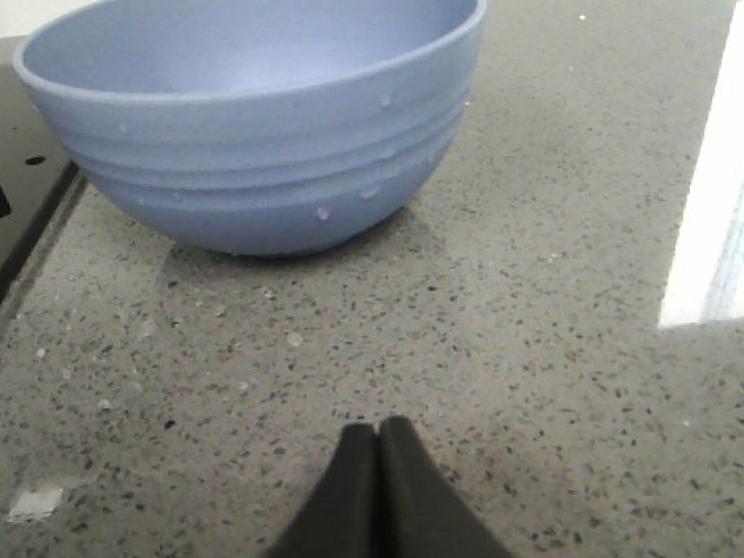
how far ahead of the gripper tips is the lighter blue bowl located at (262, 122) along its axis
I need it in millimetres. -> 66 mm
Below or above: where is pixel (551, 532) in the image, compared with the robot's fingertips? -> below
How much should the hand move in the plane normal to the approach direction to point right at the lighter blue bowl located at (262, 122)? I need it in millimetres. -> 29 mm left, 54 mm up
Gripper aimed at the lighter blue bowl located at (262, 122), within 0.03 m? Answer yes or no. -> no
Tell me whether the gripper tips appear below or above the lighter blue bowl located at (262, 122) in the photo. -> below
